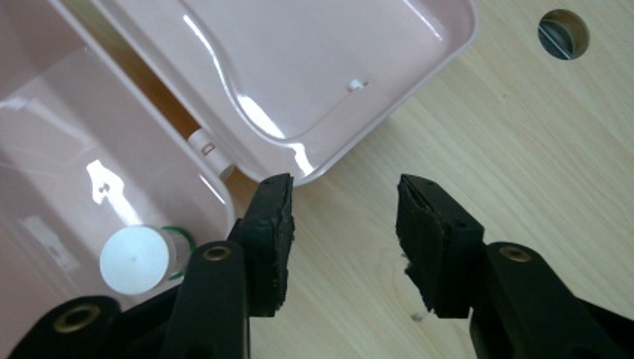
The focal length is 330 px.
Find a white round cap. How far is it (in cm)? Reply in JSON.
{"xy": [138, 255], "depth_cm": 18.8}
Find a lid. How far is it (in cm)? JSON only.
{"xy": [289, 74], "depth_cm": 17.4}
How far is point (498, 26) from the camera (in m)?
0.291
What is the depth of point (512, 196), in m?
0.272
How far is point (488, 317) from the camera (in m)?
0.065
